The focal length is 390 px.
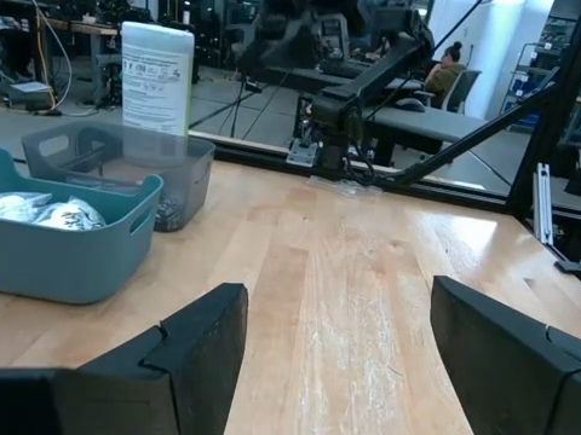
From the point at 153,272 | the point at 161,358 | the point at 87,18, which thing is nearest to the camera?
the point at 161,358

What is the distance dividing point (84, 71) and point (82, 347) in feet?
15.581

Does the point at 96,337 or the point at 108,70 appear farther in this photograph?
the point at 108,70

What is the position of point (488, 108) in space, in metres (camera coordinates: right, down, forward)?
(2.169, -1.200, 4.222)

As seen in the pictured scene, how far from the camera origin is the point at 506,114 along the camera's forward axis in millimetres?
659

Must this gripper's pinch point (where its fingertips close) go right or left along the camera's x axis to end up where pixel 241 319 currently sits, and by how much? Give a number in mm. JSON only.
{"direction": "left", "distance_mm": 25}

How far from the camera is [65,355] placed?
11.10 inches

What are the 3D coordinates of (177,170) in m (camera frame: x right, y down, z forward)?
(-0.121, -0.050, 0.425)

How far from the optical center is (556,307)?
44.0cm

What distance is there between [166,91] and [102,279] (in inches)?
14.89

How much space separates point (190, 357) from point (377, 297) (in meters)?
0.362

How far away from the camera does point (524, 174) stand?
68.7cm

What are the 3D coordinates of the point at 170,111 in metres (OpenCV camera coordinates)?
(-0.189, -0.167, 0.624)

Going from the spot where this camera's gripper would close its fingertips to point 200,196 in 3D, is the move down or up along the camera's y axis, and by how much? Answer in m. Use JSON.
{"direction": "up", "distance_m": 0.047}

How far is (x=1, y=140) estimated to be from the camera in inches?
117.04

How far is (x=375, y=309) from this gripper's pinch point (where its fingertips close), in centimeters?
29.6

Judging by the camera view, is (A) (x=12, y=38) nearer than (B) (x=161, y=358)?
No

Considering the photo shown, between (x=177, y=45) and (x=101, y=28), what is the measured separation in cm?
420.3

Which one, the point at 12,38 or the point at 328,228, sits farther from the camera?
the point at 12,38

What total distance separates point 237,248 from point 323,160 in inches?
13.02

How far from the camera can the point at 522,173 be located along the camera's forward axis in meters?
0.690

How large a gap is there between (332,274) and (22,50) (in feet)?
14.684

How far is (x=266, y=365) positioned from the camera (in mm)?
301

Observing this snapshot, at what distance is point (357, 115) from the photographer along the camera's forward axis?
0.701 m

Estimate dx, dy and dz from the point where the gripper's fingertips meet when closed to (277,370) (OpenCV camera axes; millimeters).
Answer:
(-23, 97, 189)

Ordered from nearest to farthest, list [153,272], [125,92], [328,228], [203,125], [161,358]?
[161,358] → [153,272] → [328,228] → [125,92] → [203,125]

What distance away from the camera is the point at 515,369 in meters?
0.068
